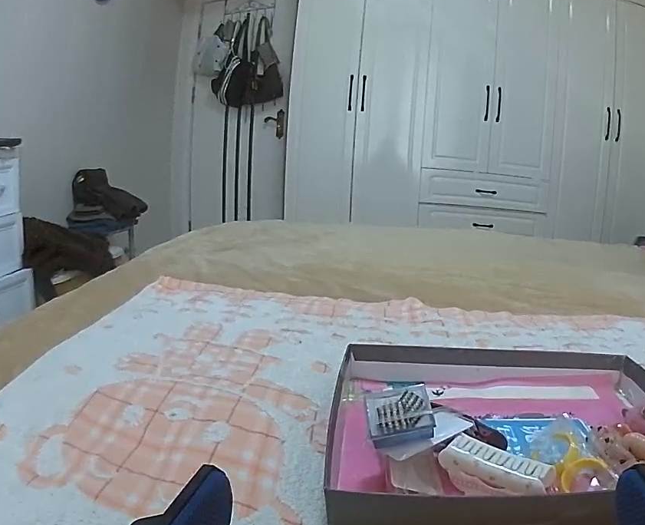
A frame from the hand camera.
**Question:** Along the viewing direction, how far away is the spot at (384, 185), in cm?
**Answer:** 277.5 cm

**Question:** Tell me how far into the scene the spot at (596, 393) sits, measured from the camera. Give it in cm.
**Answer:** 41.7 cm

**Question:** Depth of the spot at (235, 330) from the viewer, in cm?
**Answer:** 60.2 cm

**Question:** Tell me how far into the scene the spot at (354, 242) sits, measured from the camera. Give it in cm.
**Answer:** 134.9 cm

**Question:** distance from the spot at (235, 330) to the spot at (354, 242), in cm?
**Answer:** 78.8 cm

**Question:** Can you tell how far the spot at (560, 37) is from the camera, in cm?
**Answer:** 246.0 cm

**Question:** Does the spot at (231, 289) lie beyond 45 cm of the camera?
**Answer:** yes

